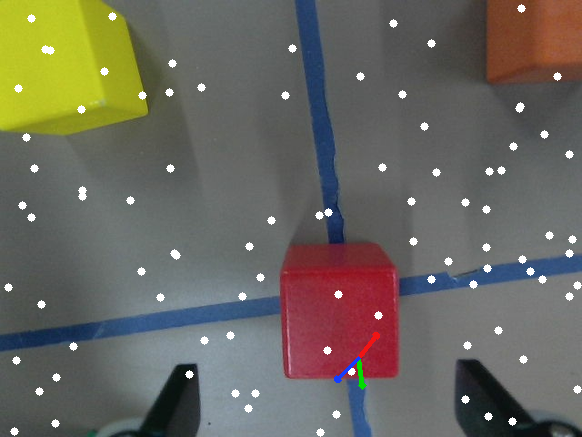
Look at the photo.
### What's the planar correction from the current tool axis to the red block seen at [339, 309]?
Right 1 cm, up 2 cm.

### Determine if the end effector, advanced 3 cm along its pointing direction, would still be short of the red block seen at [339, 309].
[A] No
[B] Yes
[A] No

